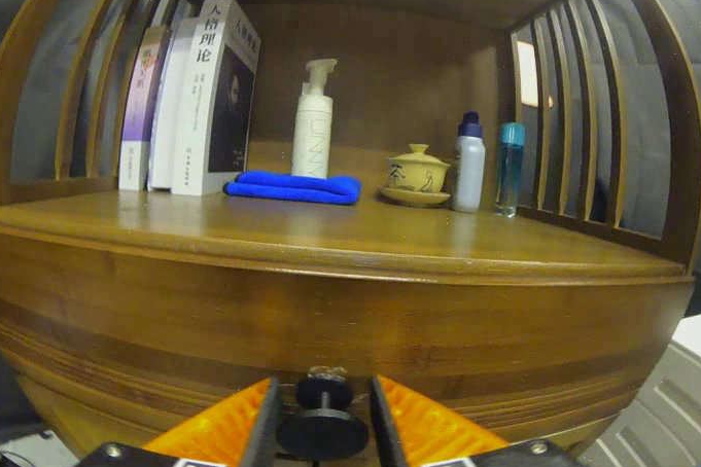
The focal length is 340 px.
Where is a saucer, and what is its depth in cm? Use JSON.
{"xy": [416, 198], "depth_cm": 37.4}
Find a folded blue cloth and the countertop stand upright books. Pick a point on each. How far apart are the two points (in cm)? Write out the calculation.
Folded blue cloth: at (294, 187), depth: about 34.6 cm
Countertop stand upright books: at (191, 103), depth: about 29.7 cm
Difference across the image: about 14.1 cm
Depth difference = 34.6 - 29.7 = 4.9 cm
Straight-line distance = sqrt(difference across the image^2 + depth difference^2) = sqrt(14.1^2 + 4.9^2) = 14.9 cm
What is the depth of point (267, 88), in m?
0.46
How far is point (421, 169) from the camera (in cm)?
36.4
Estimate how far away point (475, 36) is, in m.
0.42
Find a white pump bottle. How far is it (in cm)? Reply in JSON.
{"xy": [313, 121], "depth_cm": 36.6}
